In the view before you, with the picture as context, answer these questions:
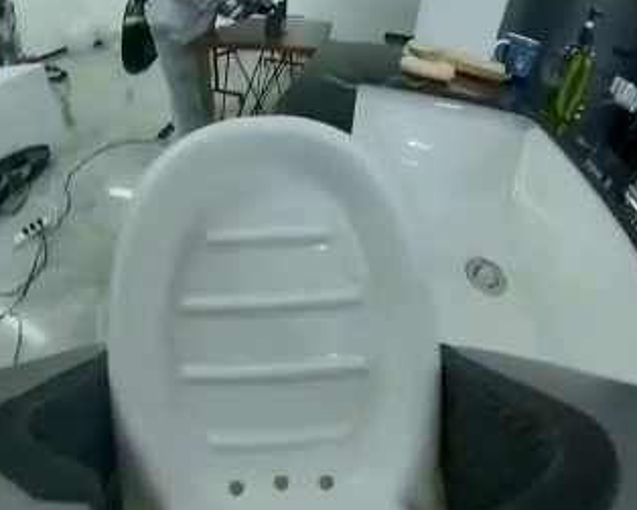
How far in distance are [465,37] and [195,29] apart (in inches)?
43.93

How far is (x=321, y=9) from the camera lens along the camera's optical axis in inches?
137.41

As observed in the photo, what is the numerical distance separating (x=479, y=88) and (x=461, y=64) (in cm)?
7.3

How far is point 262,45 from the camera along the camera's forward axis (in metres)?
1.084

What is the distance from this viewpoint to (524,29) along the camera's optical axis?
3.263 feet

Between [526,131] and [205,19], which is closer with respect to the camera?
[526,131]

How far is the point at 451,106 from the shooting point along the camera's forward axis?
0.442 meters

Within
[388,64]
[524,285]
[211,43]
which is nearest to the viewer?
[524,285]

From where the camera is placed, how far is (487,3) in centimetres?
77.0

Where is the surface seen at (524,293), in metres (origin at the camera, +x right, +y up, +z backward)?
(0.282, -0.060, -0.395)

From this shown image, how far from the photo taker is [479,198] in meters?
0.476

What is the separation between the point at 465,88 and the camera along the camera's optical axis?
1.537ft

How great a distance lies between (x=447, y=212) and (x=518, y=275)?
138 millimetres

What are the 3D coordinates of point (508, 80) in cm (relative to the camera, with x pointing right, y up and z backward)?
(40.7, 34.1, -53.3)

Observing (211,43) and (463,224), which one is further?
(211,43)

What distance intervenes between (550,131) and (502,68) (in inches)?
8.87

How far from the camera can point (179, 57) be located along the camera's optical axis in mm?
1081

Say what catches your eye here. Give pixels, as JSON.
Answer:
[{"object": "soap dish", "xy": [272, 358]}]
